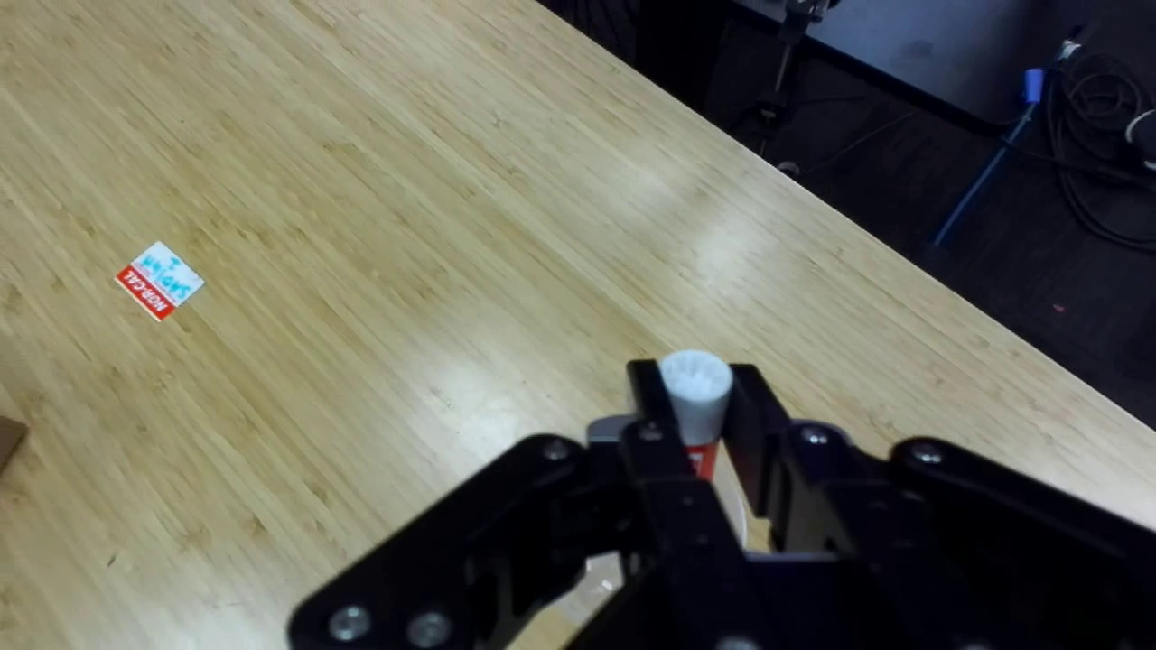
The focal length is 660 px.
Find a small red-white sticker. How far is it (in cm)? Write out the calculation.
Position in the image: (158, 278)
Edges: (137, 301), (180, 259)
Size in the image = √((180 − 137)² + (301 − 259)²) = 60 px
Actual size ≈ 3.8 cm
Distance = focal length × actual size / size in the image = 660 × 3.8 / 60 = 41.8 cm
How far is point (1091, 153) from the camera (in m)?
1.374
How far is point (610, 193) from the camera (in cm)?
45.5
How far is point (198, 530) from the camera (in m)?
0.377
